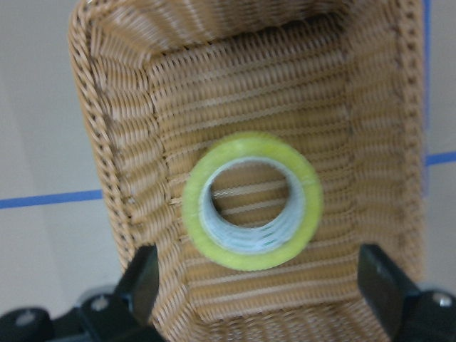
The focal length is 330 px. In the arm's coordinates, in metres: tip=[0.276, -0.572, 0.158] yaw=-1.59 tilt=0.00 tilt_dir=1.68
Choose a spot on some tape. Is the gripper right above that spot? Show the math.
Tape: at (241, 249)
Spot straight below the gripper: (250, 180)
Error right in the image ≈ -0.009 m
Error up in the image ≈ -0.050 m
Image right, in the arm's axes = (cos(yaw), sin(yaw)) = (cos(-1.59), sin(-1.59)) = (-0.019, -1.000)
Image up, in the arm's axes = (-sin(yaw), cos(yaw)) = (1.000, -0.019)
Move = error right * image right + error up * image up = -0.009 * (-0.019, -1.000) + (-0.050) * (1.000, -0.019) = (-0.050, 0.010) m
Target = tip + move = (0.276, -0.572) + (-0.050, 0.010) = (0.226, -0.562) m
Distance to move = sqrt((-0.050)^2 + 0.010^2) = 0.051 m
Lined up (within 0.02 m)? 0.051 >= 0.02, so no
